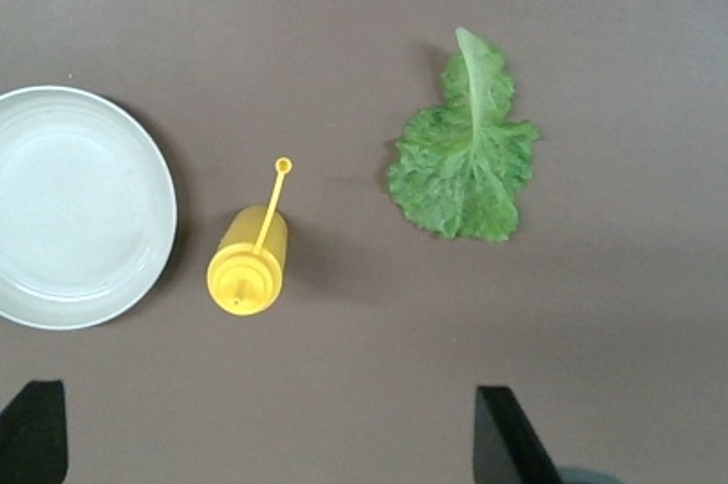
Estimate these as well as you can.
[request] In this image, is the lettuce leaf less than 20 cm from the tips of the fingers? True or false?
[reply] false
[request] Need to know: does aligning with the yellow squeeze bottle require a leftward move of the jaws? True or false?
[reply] true
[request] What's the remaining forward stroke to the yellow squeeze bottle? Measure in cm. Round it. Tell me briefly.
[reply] Roughly 26 cm.
